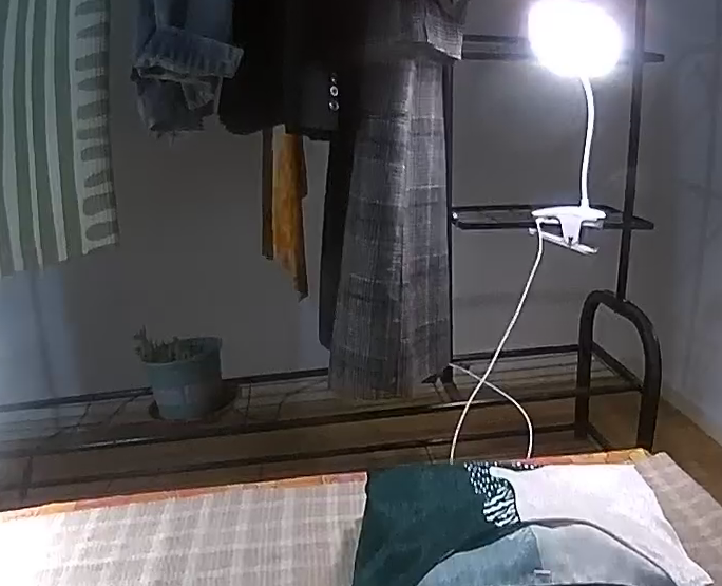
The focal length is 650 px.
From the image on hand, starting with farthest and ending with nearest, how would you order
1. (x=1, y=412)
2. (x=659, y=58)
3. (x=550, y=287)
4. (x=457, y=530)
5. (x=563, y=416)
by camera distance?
(x=550, y=287) > (x=563, y=416) > (x=1, y=412) > (x=659, y=58) > (x=457, y=530)

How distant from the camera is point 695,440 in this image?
1378 mm

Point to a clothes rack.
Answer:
[460, 49]

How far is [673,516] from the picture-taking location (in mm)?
596

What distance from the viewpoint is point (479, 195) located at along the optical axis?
1.681m

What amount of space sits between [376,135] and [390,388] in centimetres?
35.4

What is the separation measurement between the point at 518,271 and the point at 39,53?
1313 millimetres

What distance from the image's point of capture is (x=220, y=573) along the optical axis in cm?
56.1

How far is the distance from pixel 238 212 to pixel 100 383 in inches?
23.51

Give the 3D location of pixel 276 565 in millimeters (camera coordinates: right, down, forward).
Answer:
(-87, 249, 570)

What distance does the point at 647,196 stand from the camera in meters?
1.754

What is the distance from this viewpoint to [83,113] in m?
1.013

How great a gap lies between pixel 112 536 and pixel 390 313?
46.6 cm

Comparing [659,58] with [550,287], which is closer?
[659,58]

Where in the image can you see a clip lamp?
(572, 38)

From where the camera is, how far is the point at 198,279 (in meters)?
1.672

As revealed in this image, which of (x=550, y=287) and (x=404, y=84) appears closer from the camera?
(x=404, y=84)

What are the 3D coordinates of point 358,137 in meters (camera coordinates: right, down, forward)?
(-0.010, -0.212, 0.874)

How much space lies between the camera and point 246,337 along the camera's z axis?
5.619ft
